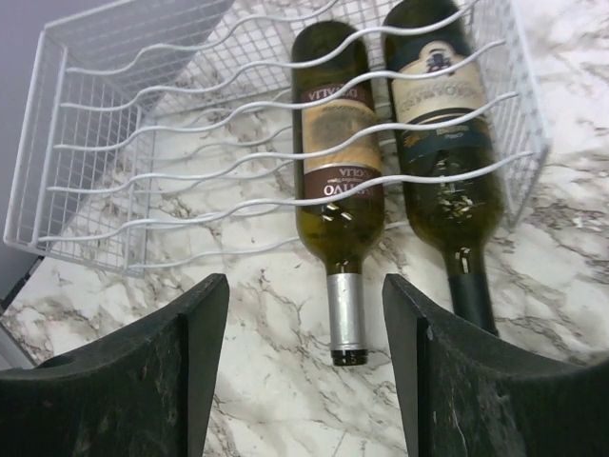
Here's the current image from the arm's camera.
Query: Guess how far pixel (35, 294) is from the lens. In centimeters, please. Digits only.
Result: 48.2
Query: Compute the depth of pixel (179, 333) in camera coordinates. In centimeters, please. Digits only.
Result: 9.8
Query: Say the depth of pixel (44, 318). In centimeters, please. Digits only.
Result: 46.7
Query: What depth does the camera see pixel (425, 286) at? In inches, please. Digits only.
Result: 13.8
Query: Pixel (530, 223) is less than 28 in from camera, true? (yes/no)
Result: yes
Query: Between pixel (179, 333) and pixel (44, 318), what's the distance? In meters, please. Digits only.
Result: 0.458
